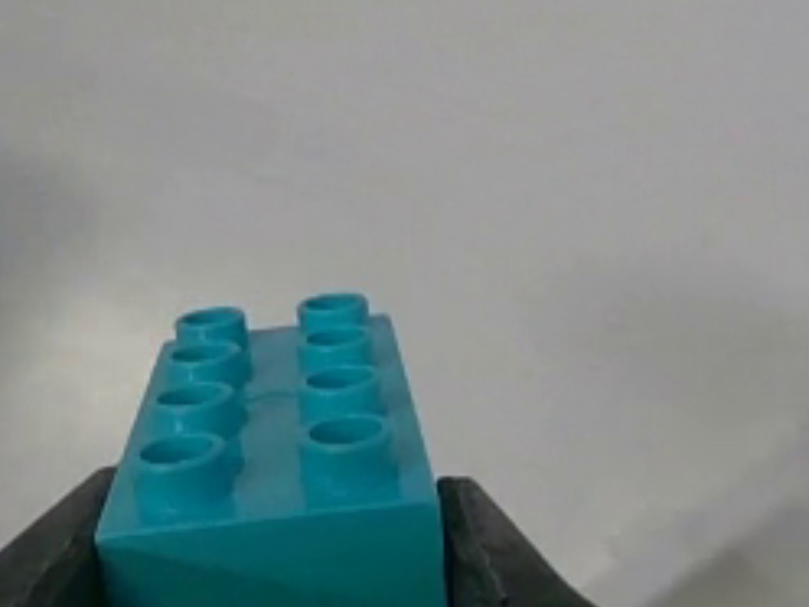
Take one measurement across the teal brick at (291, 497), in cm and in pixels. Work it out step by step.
Real size ≈ 3.3 cm
Opposite edges: (102, 519), (433, 482)
Apparent size = √((433 - 102)² + (519 - 482)²) = 333 px
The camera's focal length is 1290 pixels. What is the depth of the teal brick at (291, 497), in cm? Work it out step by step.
Depth = focal length × real size / apparent size = 1290 × 3.3 / 333 = 12.8 cm
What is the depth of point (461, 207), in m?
0.369
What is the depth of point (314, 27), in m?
0.382
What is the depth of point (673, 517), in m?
0.348
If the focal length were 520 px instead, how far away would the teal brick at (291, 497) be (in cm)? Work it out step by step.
Depth = focal length × real size / apparent size = 520 × 3.3 / 333 = 5.2 cm
